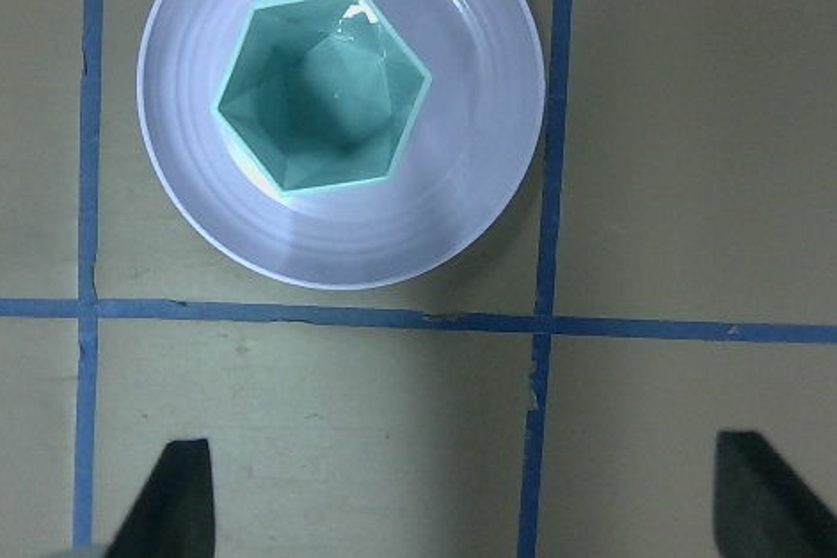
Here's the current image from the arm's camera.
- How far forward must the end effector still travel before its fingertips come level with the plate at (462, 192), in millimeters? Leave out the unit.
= 268
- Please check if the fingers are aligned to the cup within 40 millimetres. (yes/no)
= no
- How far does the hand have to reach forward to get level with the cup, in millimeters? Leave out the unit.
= 275
